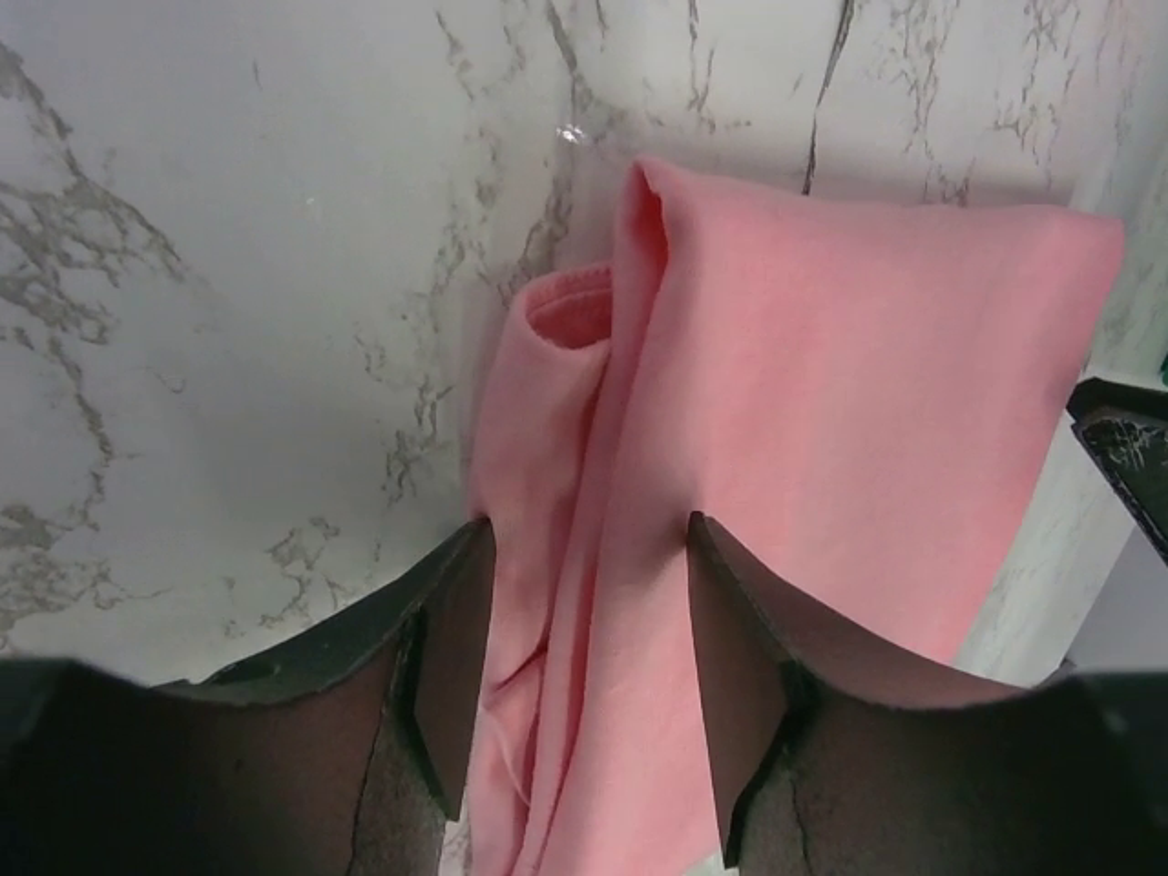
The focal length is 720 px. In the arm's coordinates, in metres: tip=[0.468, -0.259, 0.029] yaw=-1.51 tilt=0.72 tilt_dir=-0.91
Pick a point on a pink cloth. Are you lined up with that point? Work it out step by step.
Pink cloth: pixel (836, 378)
Where the gripper would land if lowered vertically: (586, 530)
Error right in the image ≈ 0.065 m
Error up in the image ≈ 0.020 m
Image right, in the arm's axes = (cos(yaw), sin(yaw)) = (cos(-1.51), sin(-1.51)) = (0.061, -0.998)
Image up, in the arm's axes = (-sin(yaw), cos(yaw)) = (0.998, 0.061)
Move = error right · image right + error up · image up = 0.065 · (0.061, -0.998) + 0.020 · (0.998, 0.061) = (0.024, -0.064) m
Target = tip + move = (0.468, -0.259) + (0.024, -0.064) = (0.492, -0.323) m
Distance to move = √(0.024² + (-0.064)²) = 0.068 m
Lined up (within 0.02 m)? 0.068 ≥ 0.02, so no
